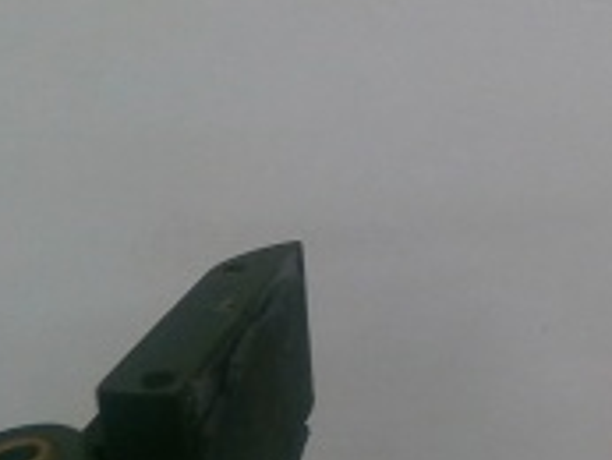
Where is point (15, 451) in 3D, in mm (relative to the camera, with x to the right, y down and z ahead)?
(-25, 19, 73)

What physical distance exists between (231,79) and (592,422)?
0.457ft

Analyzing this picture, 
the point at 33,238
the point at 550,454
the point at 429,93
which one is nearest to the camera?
the point at 550,454

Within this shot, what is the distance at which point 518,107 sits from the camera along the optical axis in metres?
0.220

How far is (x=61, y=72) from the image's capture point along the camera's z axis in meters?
0.234

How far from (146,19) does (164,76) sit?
28 millimetres

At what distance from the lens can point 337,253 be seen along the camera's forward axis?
0.187 m

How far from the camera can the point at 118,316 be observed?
178 mm

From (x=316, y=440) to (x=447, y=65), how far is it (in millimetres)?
129

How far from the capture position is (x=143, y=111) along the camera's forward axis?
8.78 inches

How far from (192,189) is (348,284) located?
0.160 ft

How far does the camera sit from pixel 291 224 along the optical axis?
0.193m

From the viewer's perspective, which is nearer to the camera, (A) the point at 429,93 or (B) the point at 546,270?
(B) the point at 546,270

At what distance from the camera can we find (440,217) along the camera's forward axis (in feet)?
0.632

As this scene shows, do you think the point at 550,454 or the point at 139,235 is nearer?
the point at 550,454

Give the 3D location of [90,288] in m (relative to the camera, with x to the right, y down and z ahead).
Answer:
(-0.046, 0.013, 0.184)

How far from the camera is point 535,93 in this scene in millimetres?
224

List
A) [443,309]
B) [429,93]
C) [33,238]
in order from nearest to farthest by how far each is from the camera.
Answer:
[443,309]
[33,238]
[429,93]

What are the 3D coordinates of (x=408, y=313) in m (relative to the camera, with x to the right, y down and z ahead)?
(0.024, 0.019, 0.174)

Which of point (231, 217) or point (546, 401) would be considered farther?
point (231, 217)

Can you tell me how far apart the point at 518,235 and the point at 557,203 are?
17 mm

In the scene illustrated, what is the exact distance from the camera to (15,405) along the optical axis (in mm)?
165

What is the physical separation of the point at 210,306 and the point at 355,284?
0.319 ft
